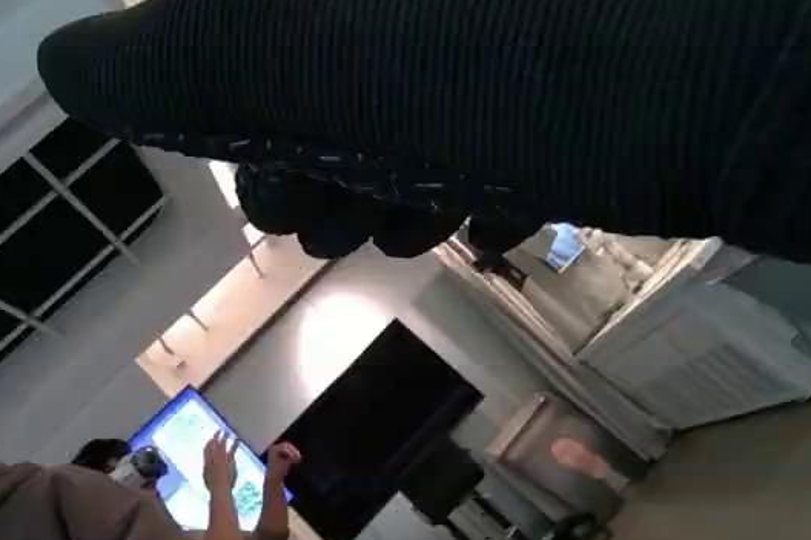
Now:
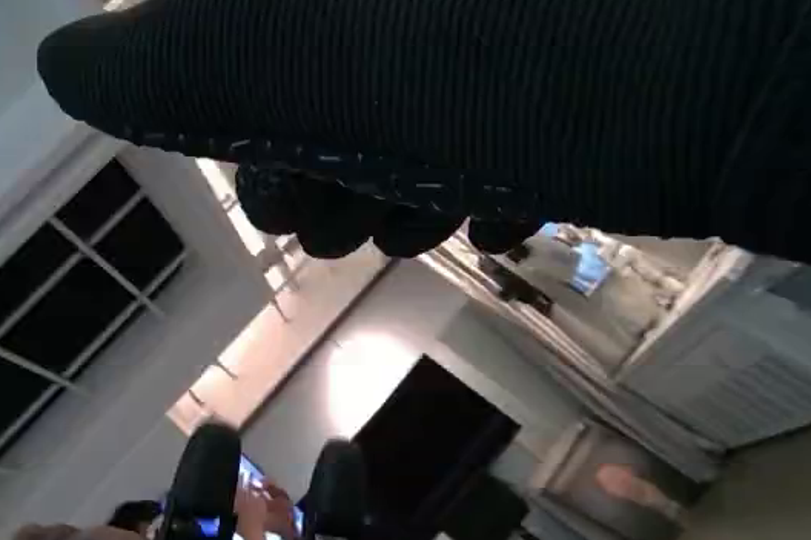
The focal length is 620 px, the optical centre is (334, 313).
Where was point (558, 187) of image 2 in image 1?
on the gripper
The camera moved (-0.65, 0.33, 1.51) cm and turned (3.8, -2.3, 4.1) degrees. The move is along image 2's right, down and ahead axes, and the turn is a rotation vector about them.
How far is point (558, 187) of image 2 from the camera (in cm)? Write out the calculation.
In image 1: it moves with the camera, so can't triangulate
Estimated depth ≈ 6.1 cm
